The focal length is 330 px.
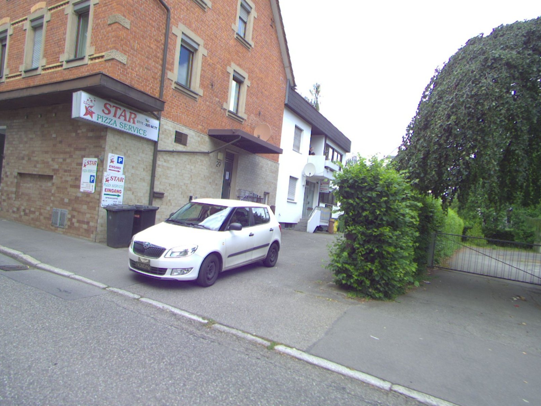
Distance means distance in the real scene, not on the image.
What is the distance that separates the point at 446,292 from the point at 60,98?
35.9 feet

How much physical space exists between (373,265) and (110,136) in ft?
23.7

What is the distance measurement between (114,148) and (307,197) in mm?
15181

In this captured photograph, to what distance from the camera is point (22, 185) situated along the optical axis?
35.4 feet

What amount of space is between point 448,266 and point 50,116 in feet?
47.2

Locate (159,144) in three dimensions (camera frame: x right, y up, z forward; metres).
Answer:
(-3.46, 1.74, 10.29)

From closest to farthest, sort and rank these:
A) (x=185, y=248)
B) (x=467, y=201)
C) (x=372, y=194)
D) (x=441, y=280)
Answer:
(x=185, y=248) → (x=372, y=194) → (x=441, y=280) → (x=467, y=201)

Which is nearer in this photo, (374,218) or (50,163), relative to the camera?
(374,218)

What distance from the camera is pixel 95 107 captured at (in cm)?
813

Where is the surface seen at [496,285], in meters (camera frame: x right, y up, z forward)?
(6.37, -2.25, 9.72)

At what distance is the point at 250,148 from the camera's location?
46.4 feet

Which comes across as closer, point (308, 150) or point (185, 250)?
point (185, 250)

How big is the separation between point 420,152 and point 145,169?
24.2 ft

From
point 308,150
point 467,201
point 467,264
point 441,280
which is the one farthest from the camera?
point 308,150

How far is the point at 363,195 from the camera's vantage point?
242 inches

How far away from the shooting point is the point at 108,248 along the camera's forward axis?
8133 millimetres

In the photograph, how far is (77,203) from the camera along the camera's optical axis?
9060mm

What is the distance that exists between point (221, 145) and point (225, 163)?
2.61ft

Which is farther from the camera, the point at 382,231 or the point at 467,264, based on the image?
the point at 467,264

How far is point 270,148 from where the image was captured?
13.7 metres

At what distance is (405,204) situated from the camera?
239 inches

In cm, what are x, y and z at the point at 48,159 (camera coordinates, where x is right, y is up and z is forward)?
(-677, 128, 989)

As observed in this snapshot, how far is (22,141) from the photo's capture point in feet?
35.2
